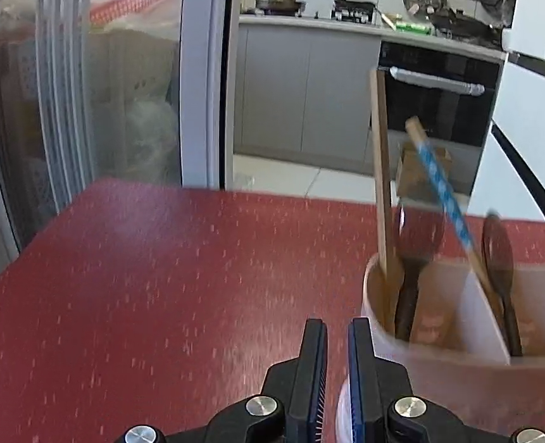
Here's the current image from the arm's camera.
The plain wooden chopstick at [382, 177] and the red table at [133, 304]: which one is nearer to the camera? The plain wooden chopstick
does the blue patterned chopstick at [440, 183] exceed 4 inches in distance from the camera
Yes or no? Yes
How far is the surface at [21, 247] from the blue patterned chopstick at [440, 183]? 43.1 inches
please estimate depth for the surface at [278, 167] 80.9 inches
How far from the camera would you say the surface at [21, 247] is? 36.9 inches
